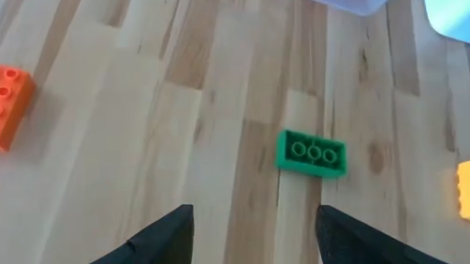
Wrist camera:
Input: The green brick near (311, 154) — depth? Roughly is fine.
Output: 29 centimetres
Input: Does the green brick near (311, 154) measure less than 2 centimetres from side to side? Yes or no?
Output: no
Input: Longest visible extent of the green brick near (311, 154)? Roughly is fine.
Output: 7 centimetres
